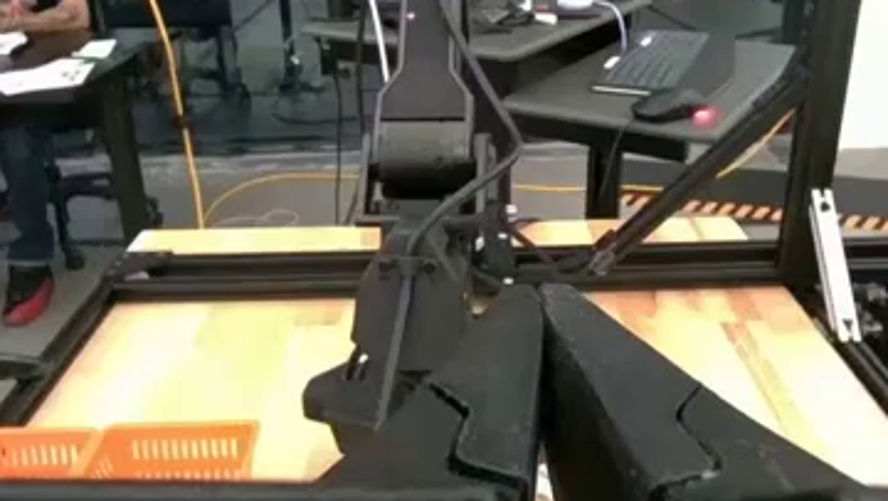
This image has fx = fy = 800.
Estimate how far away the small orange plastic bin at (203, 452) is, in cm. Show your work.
True span ≈ 11.5 cm
Opposite edges: (90, 451), (252, 451)
Span in pixels = 252 - 90 = 162 px
Depth = focal length * true span / span in pixels = 800 * 11.5 / 162 = 56.8 cm
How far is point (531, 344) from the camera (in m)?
0.084
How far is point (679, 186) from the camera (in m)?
0.822
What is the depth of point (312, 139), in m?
3.412
